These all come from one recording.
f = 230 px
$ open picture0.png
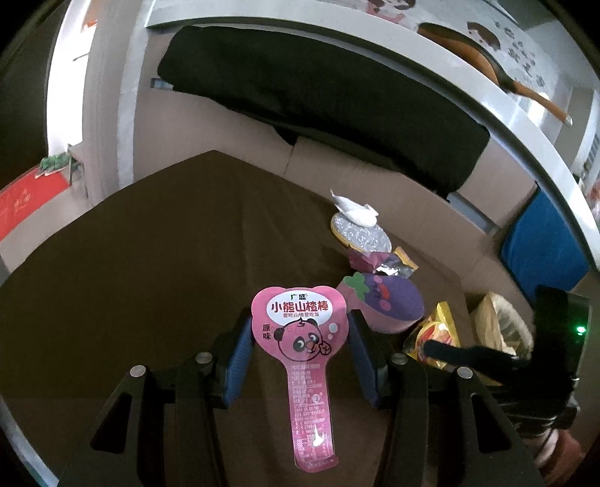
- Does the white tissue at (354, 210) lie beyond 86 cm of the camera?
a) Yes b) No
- b
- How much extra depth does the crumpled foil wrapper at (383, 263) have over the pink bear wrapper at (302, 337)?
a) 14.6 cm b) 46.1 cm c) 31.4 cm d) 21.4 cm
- a
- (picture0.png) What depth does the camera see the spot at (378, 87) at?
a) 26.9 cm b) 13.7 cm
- a
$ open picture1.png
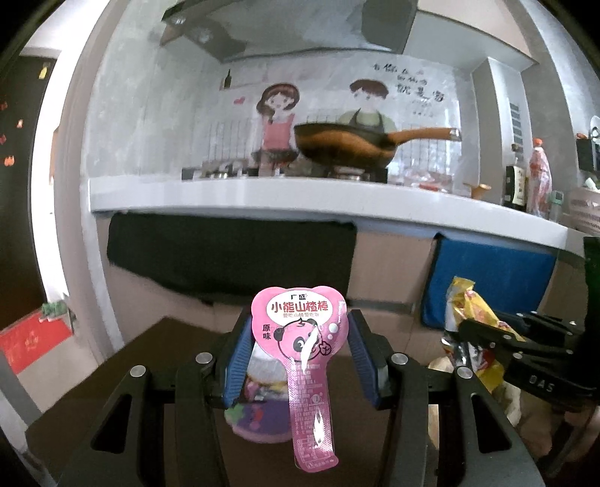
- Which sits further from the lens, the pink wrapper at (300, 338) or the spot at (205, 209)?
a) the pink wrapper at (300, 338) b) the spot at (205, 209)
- b
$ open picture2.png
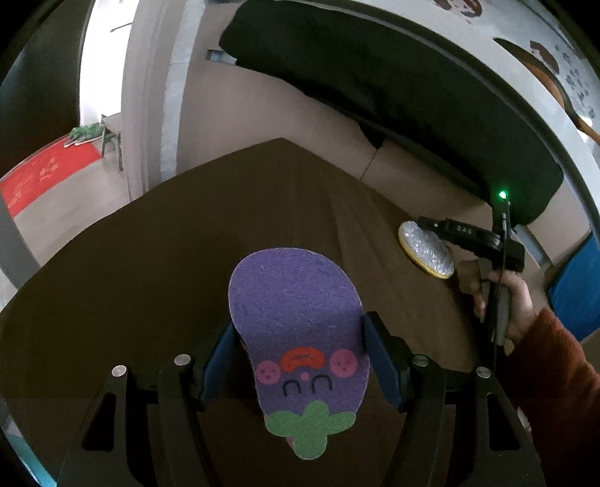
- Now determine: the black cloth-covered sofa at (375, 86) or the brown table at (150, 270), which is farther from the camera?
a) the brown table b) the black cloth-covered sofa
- b
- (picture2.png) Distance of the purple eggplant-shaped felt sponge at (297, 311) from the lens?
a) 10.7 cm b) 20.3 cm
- a
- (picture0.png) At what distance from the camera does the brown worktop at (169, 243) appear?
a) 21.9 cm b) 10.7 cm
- a
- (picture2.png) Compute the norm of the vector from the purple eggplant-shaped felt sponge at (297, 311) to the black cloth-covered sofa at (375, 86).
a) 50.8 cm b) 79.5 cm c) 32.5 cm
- c
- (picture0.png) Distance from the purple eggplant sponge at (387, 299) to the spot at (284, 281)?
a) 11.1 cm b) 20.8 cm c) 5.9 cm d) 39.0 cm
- a
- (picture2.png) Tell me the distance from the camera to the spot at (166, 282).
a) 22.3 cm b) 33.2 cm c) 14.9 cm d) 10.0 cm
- c
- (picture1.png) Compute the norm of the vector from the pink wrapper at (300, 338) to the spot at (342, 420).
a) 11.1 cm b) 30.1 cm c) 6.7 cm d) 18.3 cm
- b
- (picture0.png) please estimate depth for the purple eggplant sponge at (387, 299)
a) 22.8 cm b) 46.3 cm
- a
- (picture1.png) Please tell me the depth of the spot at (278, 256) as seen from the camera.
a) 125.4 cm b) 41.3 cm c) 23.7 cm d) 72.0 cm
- b
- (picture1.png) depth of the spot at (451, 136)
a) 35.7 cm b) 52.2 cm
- a
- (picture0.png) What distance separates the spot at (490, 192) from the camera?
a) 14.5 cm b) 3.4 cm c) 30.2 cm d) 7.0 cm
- c
